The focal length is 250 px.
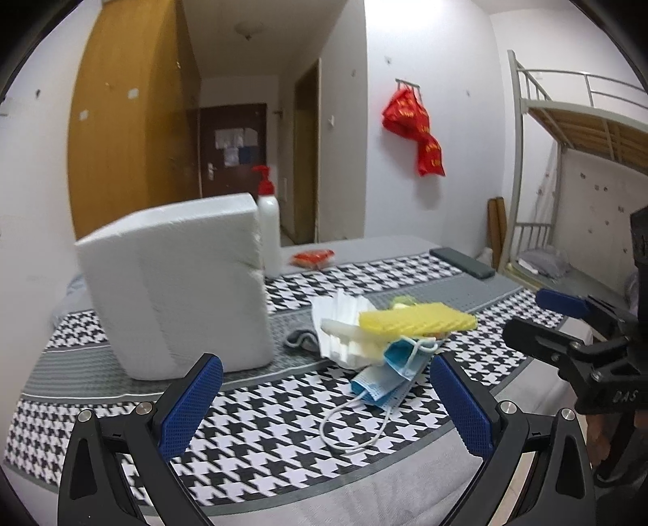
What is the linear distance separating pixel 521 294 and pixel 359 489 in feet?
1.632

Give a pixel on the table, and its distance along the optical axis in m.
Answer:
(284,425), 0.180 m

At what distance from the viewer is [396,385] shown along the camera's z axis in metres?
0.207

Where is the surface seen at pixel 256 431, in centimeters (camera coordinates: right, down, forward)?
(-5.6, 12.2, 17.1)

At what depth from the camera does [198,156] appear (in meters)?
3.001

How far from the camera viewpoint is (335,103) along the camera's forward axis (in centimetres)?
151.1

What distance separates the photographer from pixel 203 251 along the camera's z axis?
18.4 centimetres

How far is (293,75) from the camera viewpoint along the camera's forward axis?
7.435 feet

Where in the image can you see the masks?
[385,364]

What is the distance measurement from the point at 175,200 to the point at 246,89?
2400mm

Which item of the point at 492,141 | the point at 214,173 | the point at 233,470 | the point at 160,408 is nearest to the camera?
the point at 160,408

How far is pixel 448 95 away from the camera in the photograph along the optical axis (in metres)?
1.293

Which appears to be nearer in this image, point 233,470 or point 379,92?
point 233,470

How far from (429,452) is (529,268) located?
1.606 metres

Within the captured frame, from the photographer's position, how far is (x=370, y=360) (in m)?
0.225

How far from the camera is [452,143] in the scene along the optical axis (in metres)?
1.477

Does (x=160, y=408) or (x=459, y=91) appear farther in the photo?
(x=459, y=91)

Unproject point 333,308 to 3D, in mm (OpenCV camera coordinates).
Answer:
(10, 32, 301)

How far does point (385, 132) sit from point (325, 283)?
51.57 inches
